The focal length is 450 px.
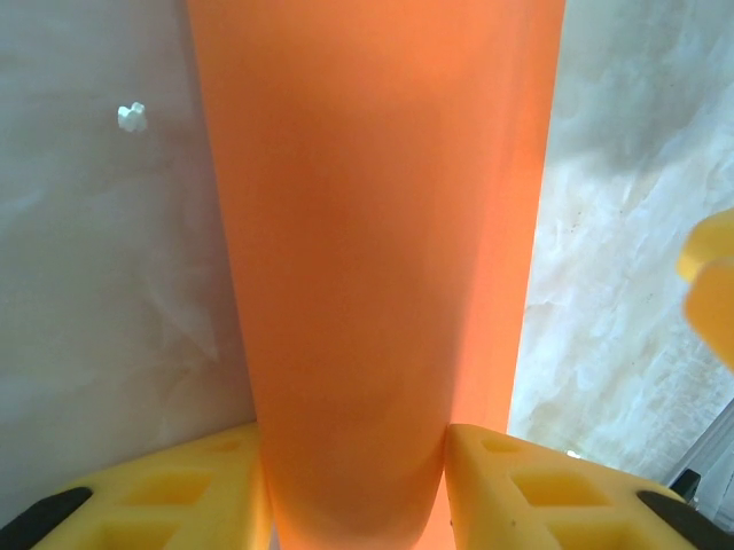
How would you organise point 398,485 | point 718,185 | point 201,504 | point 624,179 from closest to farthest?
point 201,504 → point 398,485 → point 624,179 → point 718,185

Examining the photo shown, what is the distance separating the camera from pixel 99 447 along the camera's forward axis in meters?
0.073

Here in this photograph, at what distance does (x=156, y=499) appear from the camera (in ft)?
0.227

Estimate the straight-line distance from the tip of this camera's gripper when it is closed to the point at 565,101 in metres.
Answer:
0.097

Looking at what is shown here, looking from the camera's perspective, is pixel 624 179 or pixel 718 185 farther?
pixel 718 185

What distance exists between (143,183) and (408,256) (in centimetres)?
3.9

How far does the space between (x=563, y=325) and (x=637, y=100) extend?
0.075 meters

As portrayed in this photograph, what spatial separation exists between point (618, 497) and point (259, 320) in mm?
56

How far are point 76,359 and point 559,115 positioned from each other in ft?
0.387

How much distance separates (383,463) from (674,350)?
241 millimetres

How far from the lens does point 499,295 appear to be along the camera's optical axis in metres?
0.113

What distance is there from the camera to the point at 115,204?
6.3cm

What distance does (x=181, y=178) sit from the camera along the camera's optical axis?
0.218 feet

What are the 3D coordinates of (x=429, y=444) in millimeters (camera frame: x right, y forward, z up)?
(13, 83, -30)

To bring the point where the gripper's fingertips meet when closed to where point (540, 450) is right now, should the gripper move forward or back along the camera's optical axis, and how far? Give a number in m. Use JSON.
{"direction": "back", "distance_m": 0.018}

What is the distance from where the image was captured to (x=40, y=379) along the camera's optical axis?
0.212 ft

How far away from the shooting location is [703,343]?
28.0 cm

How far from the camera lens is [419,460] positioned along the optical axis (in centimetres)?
8.2

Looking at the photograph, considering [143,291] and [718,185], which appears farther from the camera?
[718,185]

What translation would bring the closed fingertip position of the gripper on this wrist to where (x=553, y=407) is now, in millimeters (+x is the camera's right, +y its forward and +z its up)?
(75, 81, -16)

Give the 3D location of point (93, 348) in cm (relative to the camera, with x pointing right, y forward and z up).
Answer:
(-4.0, 6.7, -1.1)

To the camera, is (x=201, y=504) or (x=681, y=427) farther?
(x=681, y=427)

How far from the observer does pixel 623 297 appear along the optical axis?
0.179 metres

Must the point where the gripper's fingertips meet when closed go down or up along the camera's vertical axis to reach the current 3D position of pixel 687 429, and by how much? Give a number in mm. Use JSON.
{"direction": "down", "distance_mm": 80}

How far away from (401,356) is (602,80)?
0.102 metres

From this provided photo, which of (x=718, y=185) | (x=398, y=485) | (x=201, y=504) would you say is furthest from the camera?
(x=718, y=185)

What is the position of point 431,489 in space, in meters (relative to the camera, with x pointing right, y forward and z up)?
(0.015, 0.091, -0.043)
